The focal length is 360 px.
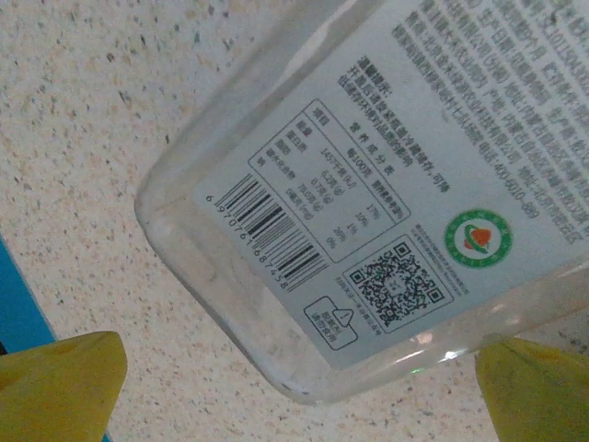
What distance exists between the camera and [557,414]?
0.065 m

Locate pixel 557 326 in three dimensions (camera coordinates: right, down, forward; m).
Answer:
(0.092, 0.037, 0.124)

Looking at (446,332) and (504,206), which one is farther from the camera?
(446,332)

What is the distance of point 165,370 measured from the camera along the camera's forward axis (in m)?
0.200

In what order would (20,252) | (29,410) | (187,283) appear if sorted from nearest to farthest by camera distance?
(29,410) < (187,283) < (20,252)

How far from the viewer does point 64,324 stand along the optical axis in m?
0.215

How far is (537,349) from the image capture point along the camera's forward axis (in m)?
0.079

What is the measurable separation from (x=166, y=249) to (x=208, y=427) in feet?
0.371

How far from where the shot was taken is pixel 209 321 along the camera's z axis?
0.176 meters

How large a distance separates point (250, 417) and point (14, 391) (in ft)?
0.497

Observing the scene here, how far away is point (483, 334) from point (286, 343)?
0.271 feet

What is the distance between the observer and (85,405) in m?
0.078

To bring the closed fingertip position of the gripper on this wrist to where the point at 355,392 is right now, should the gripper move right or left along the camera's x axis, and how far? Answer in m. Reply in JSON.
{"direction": "right", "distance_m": 0.027}

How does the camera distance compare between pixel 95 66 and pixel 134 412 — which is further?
pixel 134 412

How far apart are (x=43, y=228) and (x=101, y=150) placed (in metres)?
0.067

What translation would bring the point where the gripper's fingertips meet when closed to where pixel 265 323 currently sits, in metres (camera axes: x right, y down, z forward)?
(-0.015, 0.013, 0.073)

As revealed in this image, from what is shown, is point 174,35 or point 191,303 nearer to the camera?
point 174,35

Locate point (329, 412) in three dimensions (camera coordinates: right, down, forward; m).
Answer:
(0.017, 0.093, 0.172)

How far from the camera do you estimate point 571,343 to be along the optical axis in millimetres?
125

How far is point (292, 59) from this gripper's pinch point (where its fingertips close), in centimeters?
9.4

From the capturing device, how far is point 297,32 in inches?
4.65

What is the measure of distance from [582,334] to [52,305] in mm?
260

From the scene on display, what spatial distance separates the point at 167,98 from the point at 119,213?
2.49 inches

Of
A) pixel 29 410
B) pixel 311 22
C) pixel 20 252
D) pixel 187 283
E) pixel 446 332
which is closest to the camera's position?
pixel 29 410

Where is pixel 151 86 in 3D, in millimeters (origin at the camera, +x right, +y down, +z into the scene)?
(-57, -53, 142)

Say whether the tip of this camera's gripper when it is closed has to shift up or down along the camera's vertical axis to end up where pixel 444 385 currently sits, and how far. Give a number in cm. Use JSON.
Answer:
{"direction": "down", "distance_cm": 3.4}

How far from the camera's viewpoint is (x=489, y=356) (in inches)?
3.43
